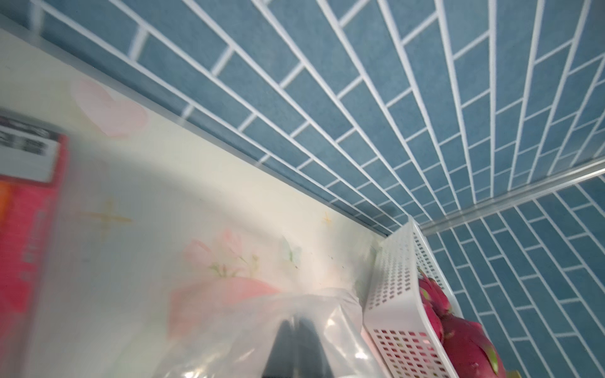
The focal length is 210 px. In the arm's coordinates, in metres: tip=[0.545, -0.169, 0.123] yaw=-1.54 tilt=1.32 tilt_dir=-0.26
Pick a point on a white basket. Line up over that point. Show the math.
White basket: pixel (395, 320)
Spot straight below the gripper: (178, 351)
Offset right in the picture ≈ 0.260 m
Offset up in the picture ≈ 0.054 m
Picture right, in the arm's axes = (cos(yaw), sin(yaw)) = (cos(-1.54), sin(-1.54)) = (0.031, -1.000)
Picture up, in the arm's axes = (-sin(yaw), cos(yaw)) = (1.000, 0.031)
Move = offset right × picture right + offset up × picture up = 0.260 × (0.031, -1.000) + 0.054 × (1.000, 0.031) = (0.062, -0.258) m
Target = tip + move = (0.545, -0.169) + (0.062, -0.258) = (0.607, -0.427) m
Distance to move = √(0.062² + (-0.258)²) = 0.265 m
Already lined up (within 0.02 m)? 0.265 ≥ 0.02, so no
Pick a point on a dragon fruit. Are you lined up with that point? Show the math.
Dragon fruit: pixel (469, 348)
Spot straight below the gripper: (178, 351)
Offset right in the picture ≈ 0.370 m
Offset up in the picture ≈ 0.030 m
Picture right, in the arm's axes = (cos(yaw), sin(yaw)) = (cos(-1.54), sin(-1.54)) = (0.031, -1.000)
Picture up, in the arm's axes = (-sin(yaw), cos(yaw)) = (1.000, 0.031)
Move = offset right × picture right + offset up × picture up = 0.370 × (0.031, -1.000) + 0.030 × (1.000, 0.031) = (0.041, -0.369) m
Target = tip + move = (0.545, -0.169) + (0.041, -0.369) = (0.586, -0.538) m
Distance to move = √(0.041² + (-0.369)²) = 0.371 m
Lined up (within 0.02 m)? 0.371 ≥ 0.02, so no
